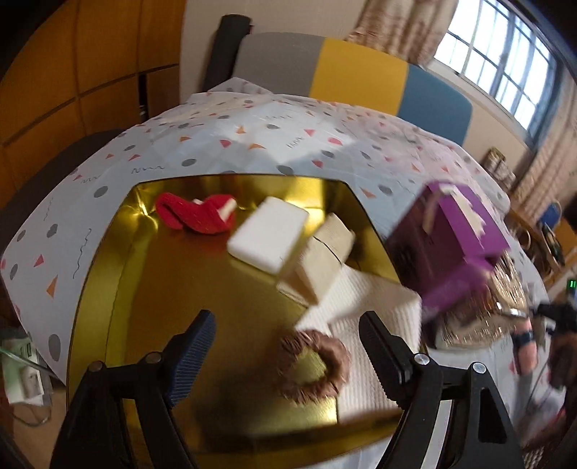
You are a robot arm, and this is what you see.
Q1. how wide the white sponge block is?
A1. 0.058 metres

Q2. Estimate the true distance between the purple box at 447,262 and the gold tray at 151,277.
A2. 0.276 metres

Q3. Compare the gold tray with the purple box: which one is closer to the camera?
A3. the purple box

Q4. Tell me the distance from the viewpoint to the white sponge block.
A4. 0.222 metres

